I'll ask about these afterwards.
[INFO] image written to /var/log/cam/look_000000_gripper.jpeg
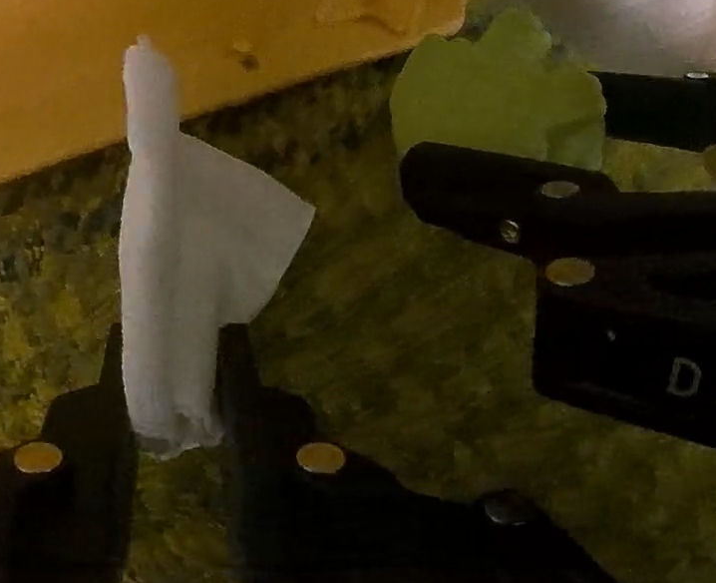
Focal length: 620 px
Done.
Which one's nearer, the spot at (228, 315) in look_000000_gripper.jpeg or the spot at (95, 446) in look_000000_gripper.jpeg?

spot at (95, 446) in look_000000_gripper.jpeg

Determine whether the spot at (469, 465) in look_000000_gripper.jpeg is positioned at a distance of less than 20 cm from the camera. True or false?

True

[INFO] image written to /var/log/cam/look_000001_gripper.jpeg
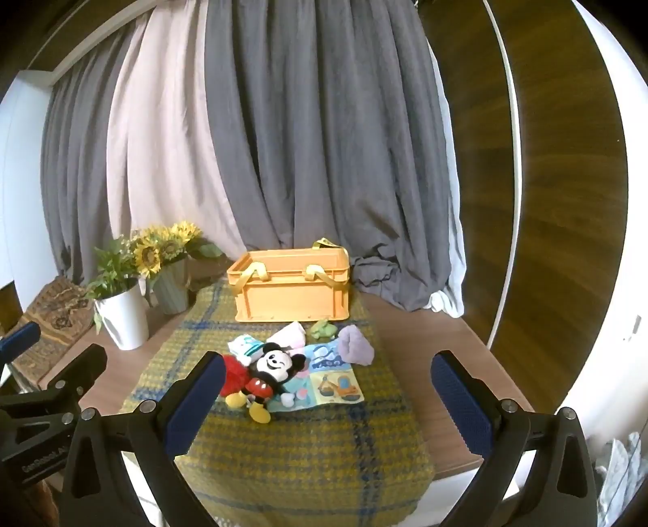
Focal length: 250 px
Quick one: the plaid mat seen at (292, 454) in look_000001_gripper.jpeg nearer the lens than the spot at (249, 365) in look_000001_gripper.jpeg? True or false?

True

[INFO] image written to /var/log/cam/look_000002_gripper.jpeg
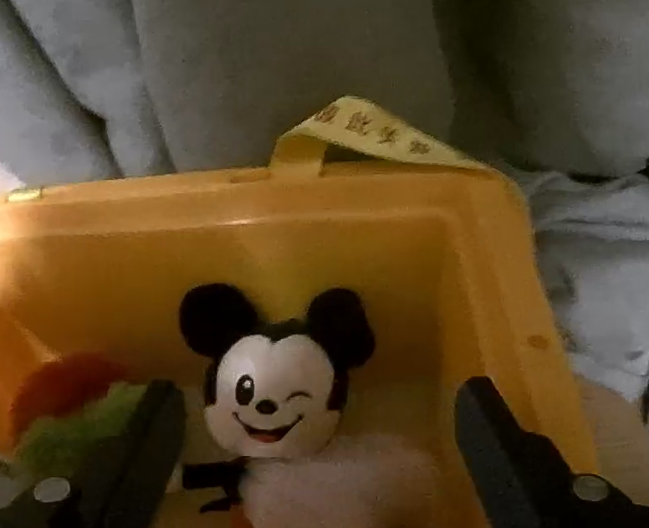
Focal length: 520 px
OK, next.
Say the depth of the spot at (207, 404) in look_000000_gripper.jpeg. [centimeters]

10.5

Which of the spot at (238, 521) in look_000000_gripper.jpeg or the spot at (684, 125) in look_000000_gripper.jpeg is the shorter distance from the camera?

spot at (238, 521) in look_000000_gripper.jpeg

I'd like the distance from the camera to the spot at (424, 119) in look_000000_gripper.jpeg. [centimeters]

15.4

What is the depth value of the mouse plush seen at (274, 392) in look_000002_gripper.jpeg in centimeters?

20.2

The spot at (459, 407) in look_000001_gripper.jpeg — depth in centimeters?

7.4

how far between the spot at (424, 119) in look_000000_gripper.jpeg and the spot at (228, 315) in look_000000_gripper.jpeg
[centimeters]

7.5

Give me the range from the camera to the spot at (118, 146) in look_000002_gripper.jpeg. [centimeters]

25.5

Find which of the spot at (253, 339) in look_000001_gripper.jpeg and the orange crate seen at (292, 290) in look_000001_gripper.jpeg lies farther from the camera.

orange crate seen at (292, 290) in look_000001_gripper.jpeg

